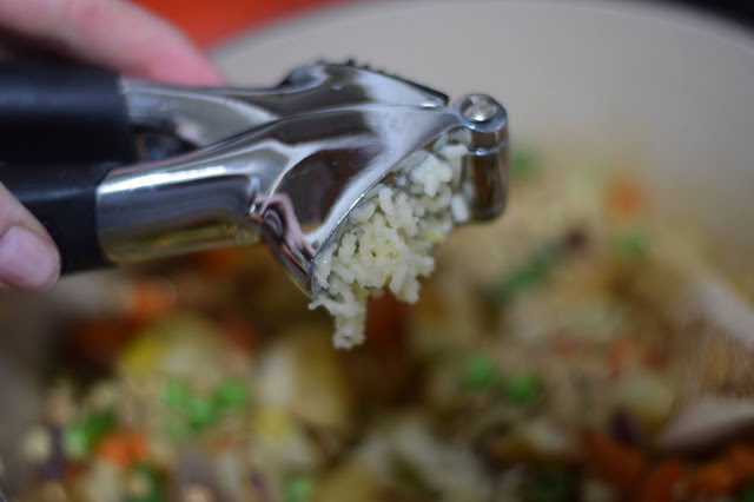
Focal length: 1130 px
what is distance of the point at <396, 349> to the camera
A rough figure will do. Use a full sentence.
From where the picture was taken, the point at <396, 349> is about 331 mm away.
Does the orange carrot piece located at <612, 460> fall at a range of less than 500 mm from the camera?
Yes.
depth of the point at <511, 375>
A rough figure will do. Use a full sentence.
The distance between the lens and the point at <511, 375> is 314 mm.
What's the depth to the point at <550, 316>? A rough figure will do. Use a full sentence.
The distance from the camera to the point at <550, 316> is 332 mm.
What's the as-the-crow-flies distance from the orange carrot piece located at <612, 460> to the point at <511, 375>? A rough figure will do. Use a full sentence.
A straight line from the orange carrot piece located at <612, 460> to the point at <511, 375> would be 40 mm long.
Work out how far the point at <27, 220> is from the camera's viewpoint. A rough figure will do. Use a full sentence.
The depth of the point at <27, 220> is 229 mm.
